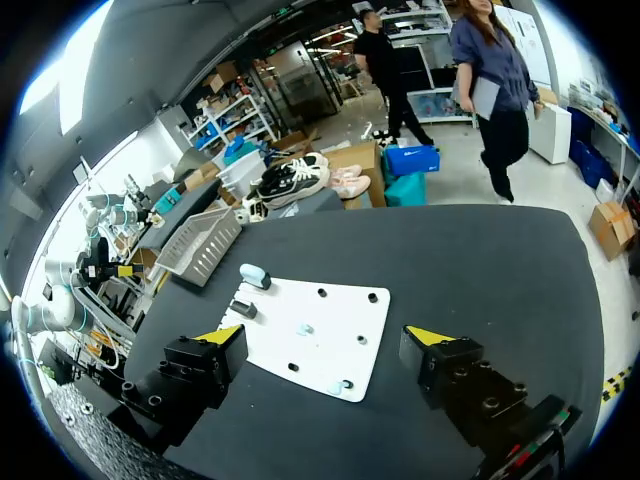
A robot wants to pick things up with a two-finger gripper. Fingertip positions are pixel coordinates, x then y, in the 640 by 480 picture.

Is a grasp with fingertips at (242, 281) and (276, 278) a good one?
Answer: Yes

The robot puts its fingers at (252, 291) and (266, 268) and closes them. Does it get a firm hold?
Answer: Yes

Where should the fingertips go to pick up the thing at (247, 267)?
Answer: [[253, 293], [262, 266]]

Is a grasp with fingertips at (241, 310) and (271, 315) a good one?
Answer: No

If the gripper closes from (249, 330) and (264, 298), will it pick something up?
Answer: Yes

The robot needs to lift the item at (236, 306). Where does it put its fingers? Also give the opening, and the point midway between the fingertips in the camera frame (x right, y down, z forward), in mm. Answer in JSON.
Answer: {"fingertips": [[236, 324], [257, 299]], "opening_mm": 62, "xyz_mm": [-138, 110, 349]}

